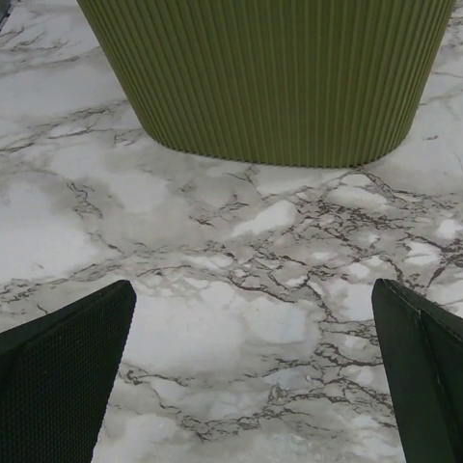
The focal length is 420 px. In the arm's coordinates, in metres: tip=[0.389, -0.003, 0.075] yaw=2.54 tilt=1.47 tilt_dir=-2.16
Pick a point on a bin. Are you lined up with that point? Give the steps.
Bin: at (284, 82)
Going straight down, the gripper lands at: (267, 351)
Offset right in the picture: about 0.014 m
Offset up in the picture: about 0.114 m
Picture right, in the arm's axes = (cos(yaw), sin(yaw)) = (cos(2.54), sin(2.54)) = (-0.824, 0.566)
Picture up, in the arm's axes = (-sin(yaw), cos(yaw)) = (-0.566, -0.824)
Move = offset right * picture right + offset up * picture up = 0.014 * (-0.824, 0.566) + 0.114 * (-0.566, -0.824) = (-0.076, -0.086) m
Goal = tip + move = (0.389, -0.003) + (-0.076, -0.086) = (0.313, -0.089) m
Distance to move = sqrt((-0.076)^2 + (-0.086)^2) = 0.115 m
Lined up (within 0.02 m)? 0.115 >= 0.02, so no
